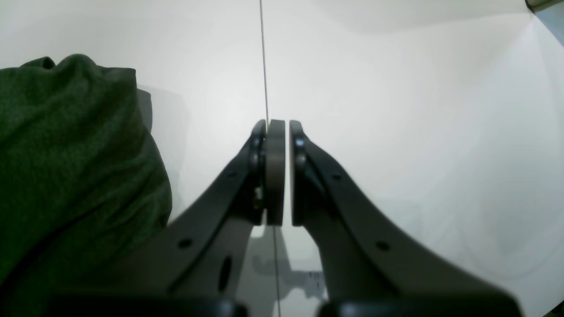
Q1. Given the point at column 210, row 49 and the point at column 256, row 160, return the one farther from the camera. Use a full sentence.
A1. From the camera's viewpoint, the farther of the point at column 210, row 49 and the point at column 256, row 160 is the point at column 210, row 49.

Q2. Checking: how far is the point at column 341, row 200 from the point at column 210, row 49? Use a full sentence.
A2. The estimated distance from the point at column 210, row 49 to the point at column 341, row 200 is 17.8 centimeters.

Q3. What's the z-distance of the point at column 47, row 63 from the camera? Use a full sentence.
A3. In this image, the depth of the point at column 47, row 63 is roughly 15.8 centimeters.

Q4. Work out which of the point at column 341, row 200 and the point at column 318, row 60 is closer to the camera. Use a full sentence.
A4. Between the point at column 318, row 60 and the point at column 341, row 200, the nearer to the camera turns out to be the point at column 341, row 200.

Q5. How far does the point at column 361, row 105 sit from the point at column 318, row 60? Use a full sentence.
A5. The point at column 318, row 60 and the point at column 361, row 105 are 5.7 centimeters apart.

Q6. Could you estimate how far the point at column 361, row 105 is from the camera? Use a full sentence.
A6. From the lens, the point at column 361, row 105 is about 22.6 centimeters away.

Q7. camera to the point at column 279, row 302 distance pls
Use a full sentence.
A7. The range from the camera to the point at column 279, row 302 is 20.6 centimeters.

